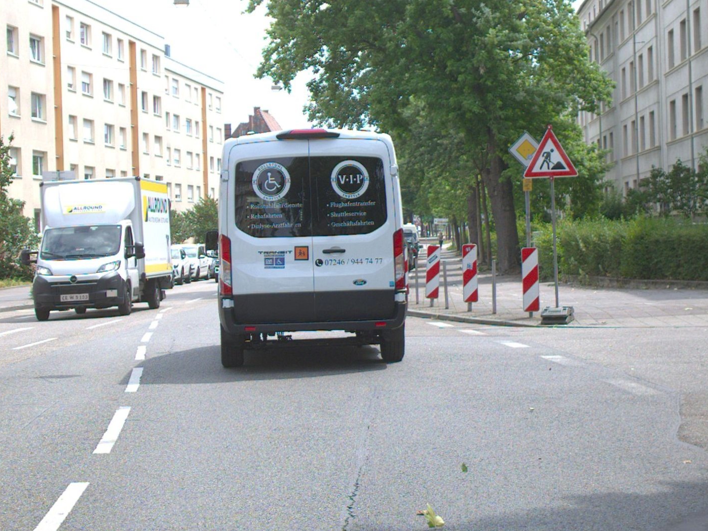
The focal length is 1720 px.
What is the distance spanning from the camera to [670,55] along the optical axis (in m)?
79.3

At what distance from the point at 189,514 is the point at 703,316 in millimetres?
18331

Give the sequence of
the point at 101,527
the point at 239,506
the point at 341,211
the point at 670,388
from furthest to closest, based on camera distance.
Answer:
the point at 341,211, the point at 670,388, the point at 239,506, the point at 101,527

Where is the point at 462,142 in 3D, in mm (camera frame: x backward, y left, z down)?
(-66089, -4149, -4661)

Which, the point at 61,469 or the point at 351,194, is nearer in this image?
the point at 61,469

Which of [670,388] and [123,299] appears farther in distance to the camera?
[123,299]

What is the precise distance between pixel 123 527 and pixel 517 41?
44199 mm

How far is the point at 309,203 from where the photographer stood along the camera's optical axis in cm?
1750

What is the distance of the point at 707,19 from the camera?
68367 millimetres

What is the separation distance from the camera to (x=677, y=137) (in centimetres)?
7860

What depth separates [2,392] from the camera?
16.6 metres

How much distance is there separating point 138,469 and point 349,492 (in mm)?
1731

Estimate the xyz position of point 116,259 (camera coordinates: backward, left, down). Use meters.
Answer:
(-37.34, 5.16, -0.12)

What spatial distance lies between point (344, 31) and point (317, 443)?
1700 inches

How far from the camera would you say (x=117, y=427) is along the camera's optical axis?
1341cm

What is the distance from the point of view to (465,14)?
170 feet

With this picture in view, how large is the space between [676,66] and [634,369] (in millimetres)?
63097

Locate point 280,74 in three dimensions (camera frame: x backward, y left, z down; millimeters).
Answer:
(-58040, 2499, -6395)

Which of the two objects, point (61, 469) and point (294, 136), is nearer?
point (61, 469)

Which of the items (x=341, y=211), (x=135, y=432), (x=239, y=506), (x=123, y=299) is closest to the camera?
(x=239, y=506)

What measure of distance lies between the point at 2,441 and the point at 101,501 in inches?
123

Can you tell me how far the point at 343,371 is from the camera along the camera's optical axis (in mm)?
17750

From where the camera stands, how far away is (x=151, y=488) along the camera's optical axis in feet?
33.0
